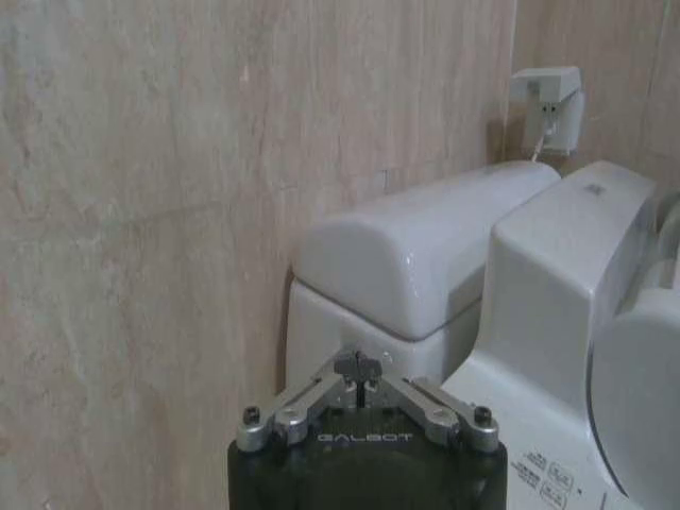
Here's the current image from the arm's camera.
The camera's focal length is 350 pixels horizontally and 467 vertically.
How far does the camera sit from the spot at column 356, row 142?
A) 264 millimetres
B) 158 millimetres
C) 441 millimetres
C) 441 millimetres
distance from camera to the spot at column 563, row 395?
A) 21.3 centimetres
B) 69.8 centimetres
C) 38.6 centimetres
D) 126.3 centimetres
A) 21.3 centimetres
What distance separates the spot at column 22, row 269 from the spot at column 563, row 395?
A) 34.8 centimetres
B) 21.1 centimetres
A) 34.8 centimetres
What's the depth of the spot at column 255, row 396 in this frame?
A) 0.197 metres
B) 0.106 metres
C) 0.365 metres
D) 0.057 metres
C) 0.365 metres
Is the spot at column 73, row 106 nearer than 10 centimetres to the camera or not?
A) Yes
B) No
B) No
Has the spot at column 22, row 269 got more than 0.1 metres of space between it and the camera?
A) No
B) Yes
B) Yes
